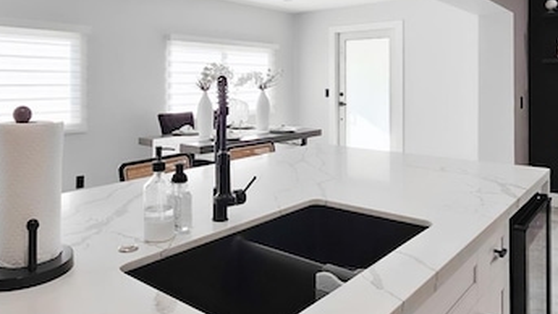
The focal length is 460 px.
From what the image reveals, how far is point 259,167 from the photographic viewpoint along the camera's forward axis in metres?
2.04

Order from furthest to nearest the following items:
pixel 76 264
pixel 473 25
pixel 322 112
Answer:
pixel 322 112
pixel 473 25
pixel 76 264

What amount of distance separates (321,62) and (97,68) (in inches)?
133

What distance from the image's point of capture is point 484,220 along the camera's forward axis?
1.26 m

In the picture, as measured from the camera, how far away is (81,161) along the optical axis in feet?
15.2

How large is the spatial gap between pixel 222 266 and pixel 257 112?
317cm

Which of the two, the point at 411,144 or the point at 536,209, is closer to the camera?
the point at 536,209

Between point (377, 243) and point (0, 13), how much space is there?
13.2 feet

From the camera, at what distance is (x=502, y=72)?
182 inches

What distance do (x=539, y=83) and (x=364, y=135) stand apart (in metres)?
2.35

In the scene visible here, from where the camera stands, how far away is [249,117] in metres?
4.83

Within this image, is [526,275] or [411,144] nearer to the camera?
[526,275]

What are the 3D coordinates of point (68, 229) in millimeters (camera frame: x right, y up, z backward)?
(-522, -177, -1130)

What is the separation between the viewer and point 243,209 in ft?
4.46

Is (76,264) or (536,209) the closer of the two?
(76,264)

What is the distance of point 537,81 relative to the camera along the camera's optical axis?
5032 mm

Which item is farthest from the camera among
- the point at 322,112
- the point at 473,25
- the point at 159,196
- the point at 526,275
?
the point at 322,112

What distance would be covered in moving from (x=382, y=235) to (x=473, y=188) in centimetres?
46

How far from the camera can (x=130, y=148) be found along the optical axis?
5064 millimetres

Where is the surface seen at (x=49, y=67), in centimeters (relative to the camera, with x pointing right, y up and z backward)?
(-222, 87, -433)

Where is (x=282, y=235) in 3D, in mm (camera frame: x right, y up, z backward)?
(7, -236, -1412)

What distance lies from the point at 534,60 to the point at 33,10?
16.7 feet

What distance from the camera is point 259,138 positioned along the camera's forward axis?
3985 mm
